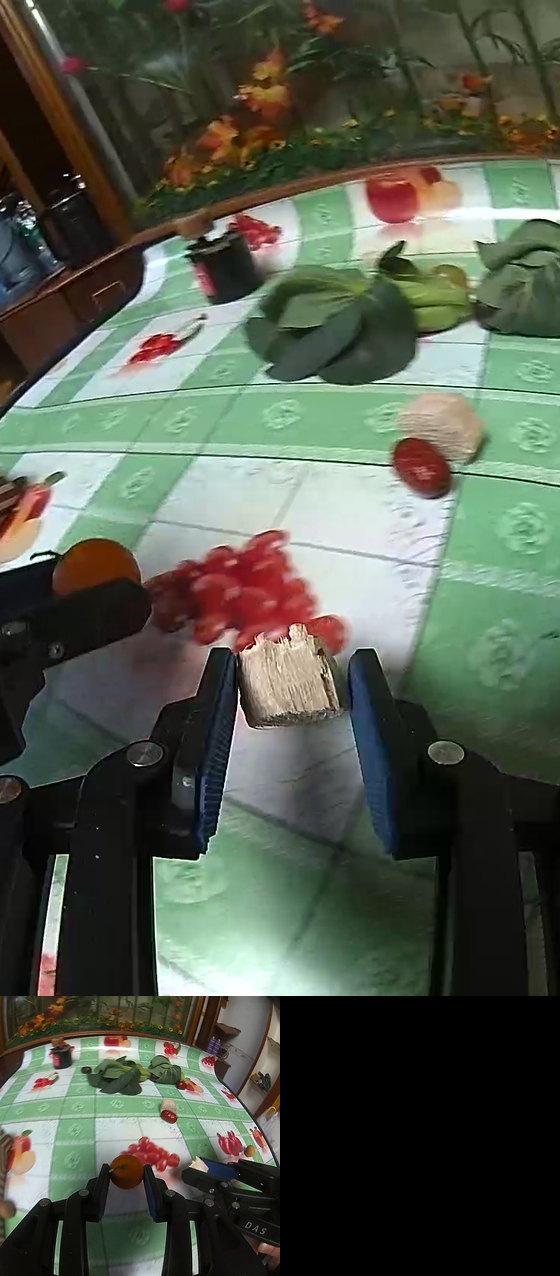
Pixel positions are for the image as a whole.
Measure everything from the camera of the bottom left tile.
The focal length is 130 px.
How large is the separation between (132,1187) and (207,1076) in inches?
21.05

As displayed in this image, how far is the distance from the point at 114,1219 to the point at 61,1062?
374 millimetres

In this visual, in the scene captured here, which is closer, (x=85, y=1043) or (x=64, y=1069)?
(x=64, y=1069)

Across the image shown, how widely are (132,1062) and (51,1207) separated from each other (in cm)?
31.4

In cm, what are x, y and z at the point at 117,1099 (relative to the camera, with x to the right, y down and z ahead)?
(-4.2, -6.9, 23.8)

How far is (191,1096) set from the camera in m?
0.311

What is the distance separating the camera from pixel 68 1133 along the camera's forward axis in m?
0.172

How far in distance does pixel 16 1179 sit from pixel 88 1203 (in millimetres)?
134

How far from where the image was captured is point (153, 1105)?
249 millimetres

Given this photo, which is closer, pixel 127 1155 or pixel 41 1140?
pixel 127 1155

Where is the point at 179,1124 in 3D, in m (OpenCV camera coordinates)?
(0.070, -0.021, 0.231)

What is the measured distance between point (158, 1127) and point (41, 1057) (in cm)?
46.1

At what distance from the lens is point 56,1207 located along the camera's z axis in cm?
6.0

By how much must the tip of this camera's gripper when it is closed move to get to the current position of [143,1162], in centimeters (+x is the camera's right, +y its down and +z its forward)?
(1.9, -0.1, 4.1)

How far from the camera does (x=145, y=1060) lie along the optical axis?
1.298ft

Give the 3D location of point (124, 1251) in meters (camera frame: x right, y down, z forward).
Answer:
(-0.012, 0.120, 0.099)

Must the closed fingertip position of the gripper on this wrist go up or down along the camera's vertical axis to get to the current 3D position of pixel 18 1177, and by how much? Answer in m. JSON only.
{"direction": "down", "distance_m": 0.019}

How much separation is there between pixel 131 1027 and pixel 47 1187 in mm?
1254

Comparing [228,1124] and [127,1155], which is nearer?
[127,1155]

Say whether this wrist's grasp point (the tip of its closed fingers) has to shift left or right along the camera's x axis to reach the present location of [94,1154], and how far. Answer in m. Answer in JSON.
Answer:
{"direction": "left", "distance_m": 0.044}

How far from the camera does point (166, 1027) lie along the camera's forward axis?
3.107 feet

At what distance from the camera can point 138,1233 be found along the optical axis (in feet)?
0.379

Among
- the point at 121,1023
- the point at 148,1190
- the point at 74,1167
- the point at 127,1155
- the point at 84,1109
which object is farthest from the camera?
the point at 121,1023

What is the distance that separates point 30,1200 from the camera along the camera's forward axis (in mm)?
102

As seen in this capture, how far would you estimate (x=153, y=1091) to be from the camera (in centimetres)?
28.3

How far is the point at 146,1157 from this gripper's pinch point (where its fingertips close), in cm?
5.2

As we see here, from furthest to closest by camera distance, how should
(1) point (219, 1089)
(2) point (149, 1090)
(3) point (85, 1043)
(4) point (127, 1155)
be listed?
(1) point (219, 1089), (3) point (85, 1043), (2) point (149, 1090), (4) point (127, 1155)
